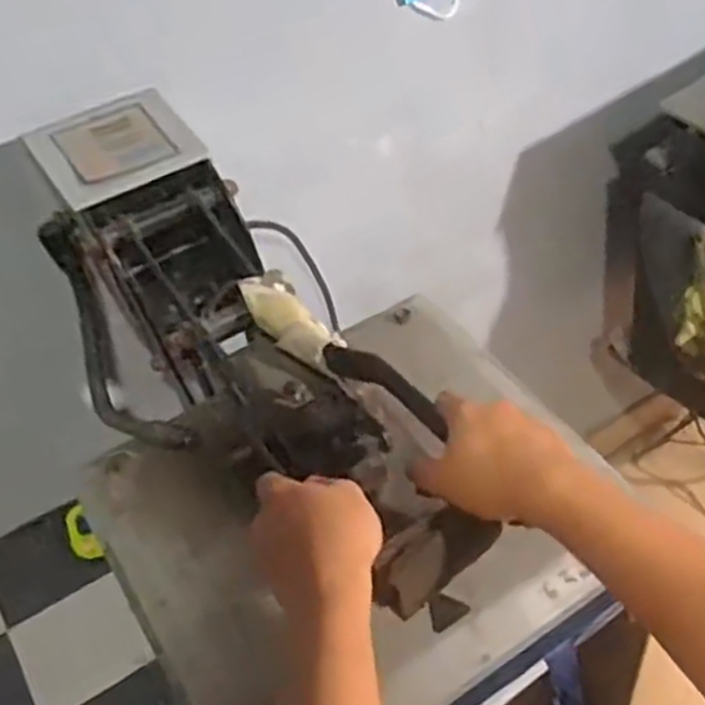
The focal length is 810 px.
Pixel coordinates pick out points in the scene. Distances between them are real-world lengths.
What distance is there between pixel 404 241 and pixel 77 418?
0.46 meters

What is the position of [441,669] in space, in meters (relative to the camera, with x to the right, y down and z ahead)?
(0.067, 0.235, 0.573)

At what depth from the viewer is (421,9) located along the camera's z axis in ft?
3.33

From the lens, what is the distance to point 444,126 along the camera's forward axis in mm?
1101

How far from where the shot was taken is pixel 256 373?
0.76 meters

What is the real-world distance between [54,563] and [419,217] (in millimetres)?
617

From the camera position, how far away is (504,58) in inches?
43.33

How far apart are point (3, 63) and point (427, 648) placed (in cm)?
66.9

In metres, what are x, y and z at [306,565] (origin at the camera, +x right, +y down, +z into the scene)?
(-0.021, 0.116, 0.437)

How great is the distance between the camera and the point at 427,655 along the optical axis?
0.58 m

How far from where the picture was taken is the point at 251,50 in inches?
37.80

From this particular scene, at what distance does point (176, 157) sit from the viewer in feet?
2.69

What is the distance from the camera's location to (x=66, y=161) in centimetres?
82.1

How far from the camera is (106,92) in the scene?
91.1 cm

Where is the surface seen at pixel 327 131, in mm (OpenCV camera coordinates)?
(-15, -257, 1038)
